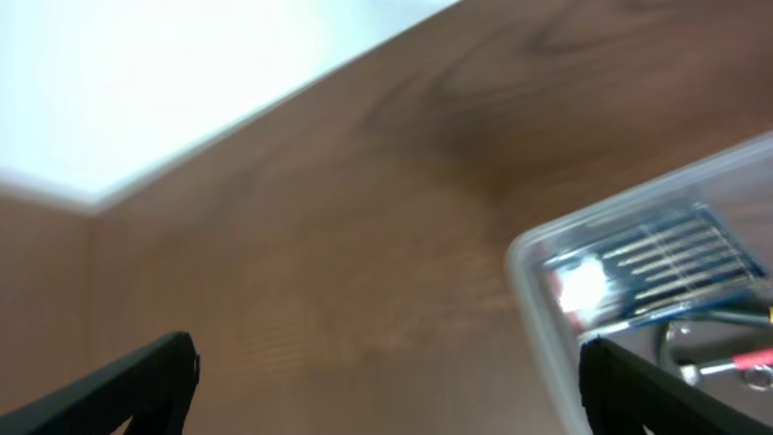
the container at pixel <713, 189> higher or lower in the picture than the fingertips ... higher
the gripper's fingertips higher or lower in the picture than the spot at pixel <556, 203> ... lower
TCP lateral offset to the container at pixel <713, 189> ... 25.9 centimetres right
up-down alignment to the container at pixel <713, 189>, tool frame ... 4.4 centimetres down
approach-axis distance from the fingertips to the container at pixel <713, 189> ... 21.9 centimetres
